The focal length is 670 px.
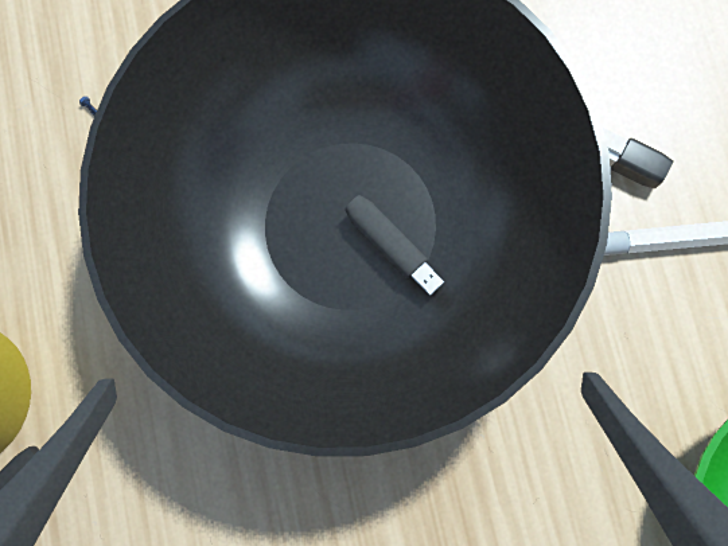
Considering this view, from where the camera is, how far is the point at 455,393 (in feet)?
0.836

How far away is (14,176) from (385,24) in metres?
0.192

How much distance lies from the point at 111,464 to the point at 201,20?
19.6 centimetres

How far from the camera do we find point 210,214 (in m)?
0.301

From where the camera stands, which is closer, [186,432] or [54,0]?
[186,432]

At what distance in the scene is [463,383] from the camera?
258mm

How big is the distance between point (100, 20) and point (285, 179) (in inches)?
5.08

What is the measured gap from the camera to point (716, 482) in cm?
27.9

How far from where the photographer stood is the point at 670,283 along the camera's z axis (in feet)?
0.988

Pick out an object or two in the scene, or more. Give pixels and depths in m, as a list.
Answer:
- bolt (88, 105): 0.323 m
- bowl (275, 174): 0.312 m
- plug (392, 244): 0.291 m
- pencil (693, 236): 0.295 m

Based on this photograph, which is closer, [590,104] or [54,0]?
[590,104]

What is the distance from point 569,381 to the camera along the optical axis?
0.296 meters

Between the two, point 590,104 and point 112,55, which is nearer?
point 590,104

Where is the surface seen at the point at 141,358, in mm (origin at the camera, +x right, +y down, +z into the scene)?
(-79, 30, 236)

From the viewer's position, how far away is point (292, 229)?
12.14 inches

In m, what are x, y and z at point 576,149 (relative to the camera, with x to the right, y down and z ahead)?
(0.081, -0.047, 0.258)

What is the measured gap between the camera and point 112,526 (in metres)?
0.293

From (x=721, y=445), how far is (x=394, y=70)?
8.24 inches
